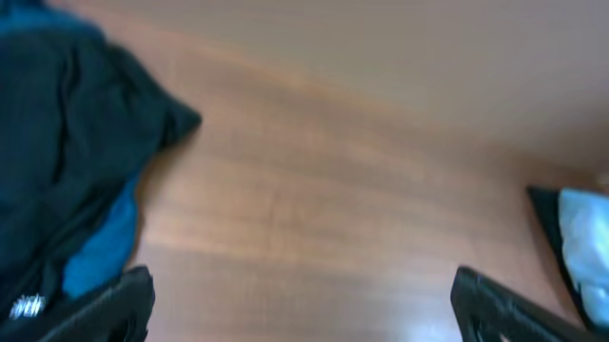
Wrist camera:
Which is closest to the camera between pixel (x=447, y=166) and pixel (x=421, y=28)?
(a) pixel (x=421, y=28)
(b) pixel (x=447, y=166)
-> a
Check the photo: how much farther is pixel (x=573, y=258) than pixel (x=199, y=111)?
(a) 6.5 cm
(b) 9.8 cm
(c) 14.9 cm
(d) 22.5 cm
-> b
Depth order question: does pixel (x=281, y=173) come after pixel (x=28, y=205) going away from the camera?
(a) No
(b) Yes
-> b
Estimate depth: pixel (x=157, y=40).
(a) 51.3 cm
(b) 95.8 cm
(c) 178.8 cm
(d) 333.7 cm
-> a
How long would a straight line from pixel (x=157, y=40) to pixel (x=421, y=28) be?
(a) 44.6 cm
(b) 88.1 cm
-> a
